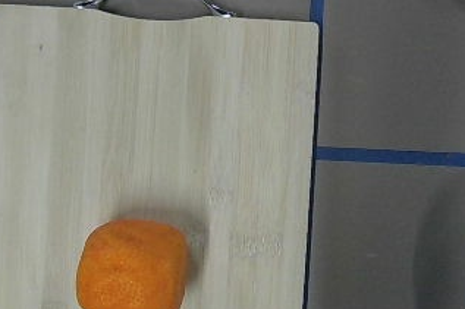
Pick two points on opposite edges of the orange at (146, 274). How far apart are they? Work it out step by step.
True size ≈ 6.9 cm
Opposite edges: (79, 264), (185, 280)
Size in pixels = √((185 - 79)² + (280 - 264)²) = 107 px
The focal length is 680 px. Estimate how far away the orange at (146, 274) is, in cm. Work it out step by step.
Depth = focal length × true size / size in pixels = 680 × 6.9 / 107 = 43.9 cm
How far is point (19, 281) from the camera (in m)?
0.50
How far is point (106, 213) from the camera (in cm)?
49.4
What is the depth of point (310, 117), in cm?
49.1
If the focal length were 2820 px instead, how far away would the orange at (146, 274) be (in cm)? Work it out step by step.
Depth = focal length × true size / size in pixels = 2820 × 6.9 / 107 = 181.9 cm
